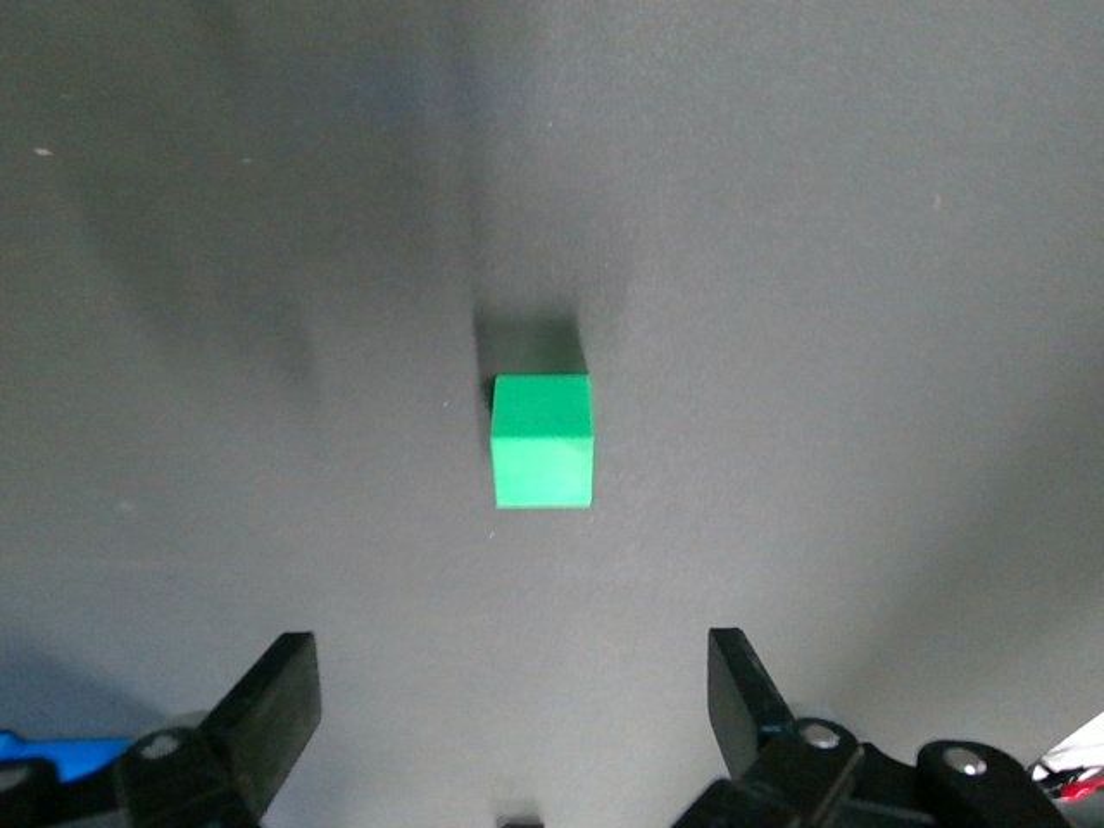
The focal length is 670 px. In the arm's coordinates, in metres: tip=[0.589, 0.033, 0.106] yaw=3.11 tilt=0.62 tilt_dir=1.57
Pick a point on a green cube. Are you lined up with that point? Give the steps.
Green cube: at (542, 418)
Spot straight below the gripper: (519, 450)
Error right in the picture ≈ 0.009 m
Error up in the picture ≈ 0.006 m
Picture right, in the arm's axes = (cos(yaw), sin(yaw)) = (cos(3.11), sin(3.11)) = (-1.000, 0.032)
Picture up, in the arm's axes = (-sin(yaw), cos(yaw)) = (-0.032, -1.000)
Move = error right × picture right + error up × picture up = 0.009 × (-1.000, 0.032) + 0.006 × (-0.032, -1.000) = (-0.009, -0.006) m
Target = tip + move = (0.589, 0.033) + (-0.009, -0.006) = (0.580, 0.027) m
Length of the move = √((-0.009)² + (-0.006)²) = 0.011 m
Lined up (within 0.02 m)? 0.011 < 0.02, so yes
